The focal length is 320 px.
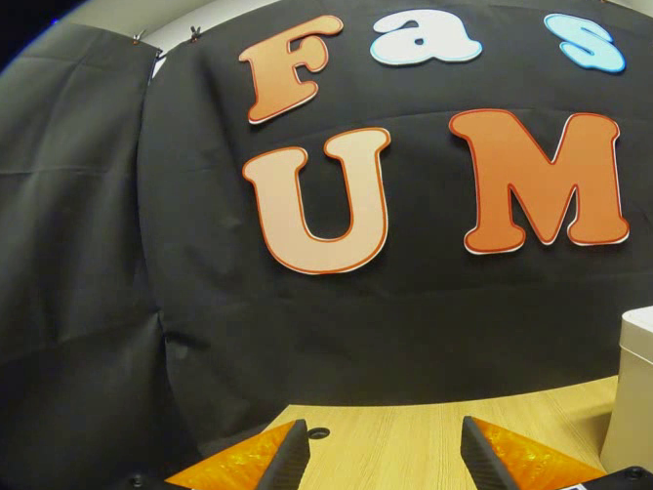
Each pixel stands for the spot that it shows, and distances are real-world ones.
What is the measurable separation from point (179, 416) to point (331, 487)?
59.0 centimetres

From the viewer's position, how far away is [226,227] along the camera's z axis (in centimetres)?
74.5

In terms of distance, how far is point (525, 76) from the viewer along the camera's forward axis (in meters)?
0.475

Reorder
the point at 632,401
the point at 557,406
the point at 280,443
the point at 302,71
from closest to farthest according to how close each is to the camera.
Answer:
the point at 280,443 → the point at 632,401 → the point at 557,406 → the point at 302,71

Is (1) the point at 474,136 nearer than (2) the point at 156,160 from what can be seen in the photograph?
Yes

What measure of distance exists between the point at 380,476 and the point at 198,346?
0.577 meters

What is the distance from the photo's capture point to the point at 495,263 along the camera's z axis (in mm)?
514

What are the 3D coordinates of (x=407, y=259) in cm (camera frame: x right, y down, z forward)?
(15.2, 2.9, 57.4)

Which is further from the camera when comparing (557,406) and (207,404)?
(207,404)

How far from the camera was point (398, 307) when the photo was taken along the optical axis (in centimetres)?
58.8

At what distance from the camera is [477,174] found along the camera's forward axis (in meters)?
0.515

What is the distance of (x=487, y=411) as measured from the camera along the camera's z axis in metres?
0.501

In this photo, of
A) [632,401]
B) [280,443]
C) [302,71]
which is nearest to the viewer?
[280,443]

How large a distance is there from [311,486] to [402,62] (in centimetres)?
94.6

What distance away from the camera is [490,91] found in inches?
19.77

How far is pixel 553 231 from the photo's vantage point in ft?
1.532

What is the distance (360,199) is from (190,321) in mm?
556

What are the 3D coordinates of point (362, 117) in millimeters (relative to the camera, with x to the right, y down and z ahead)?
(62, -302, 597)

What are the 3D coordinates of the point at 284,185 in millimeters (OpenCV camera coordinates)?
(-94, -146, 667)

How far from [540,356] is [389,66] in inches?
30.23

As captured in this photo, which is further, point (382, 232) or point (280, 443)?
point (382, 232)

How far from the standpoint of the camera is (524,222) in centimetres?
48.9

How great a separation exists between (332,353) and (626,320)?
573mm
